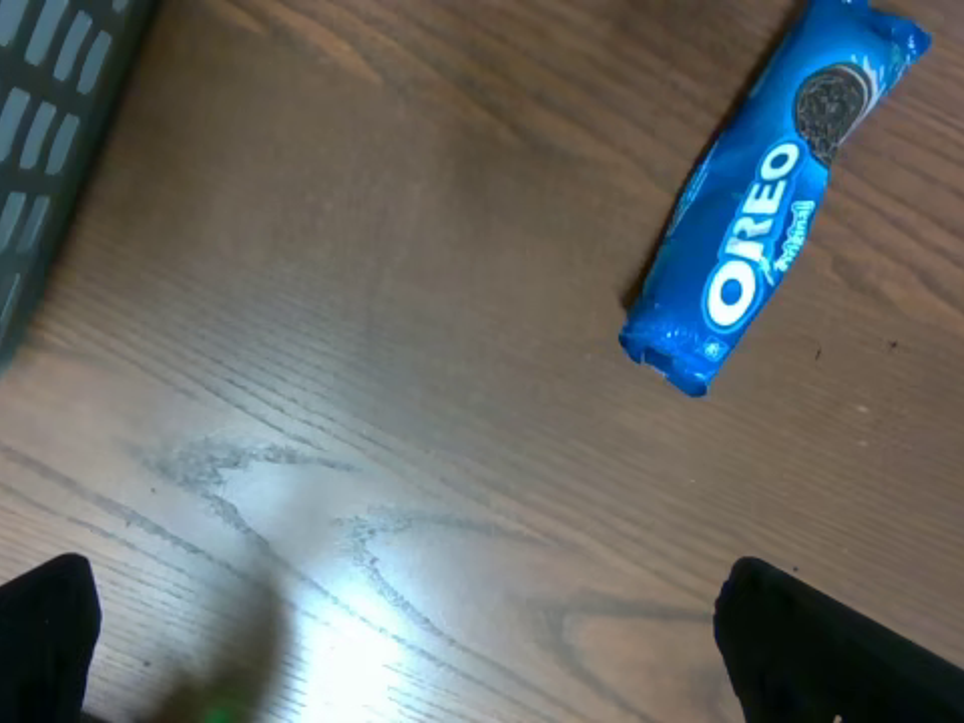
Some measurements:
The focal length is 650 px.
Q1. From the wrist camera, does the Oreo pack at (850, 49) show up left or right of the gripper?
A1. right

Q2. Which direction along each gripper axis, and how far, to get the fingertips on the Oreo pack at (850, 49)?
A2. 19.8cm to the right; 7.1cm up; 24.6cm forward

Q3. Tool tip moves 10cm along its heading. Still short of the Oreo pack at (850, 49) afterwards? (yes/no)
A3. yes

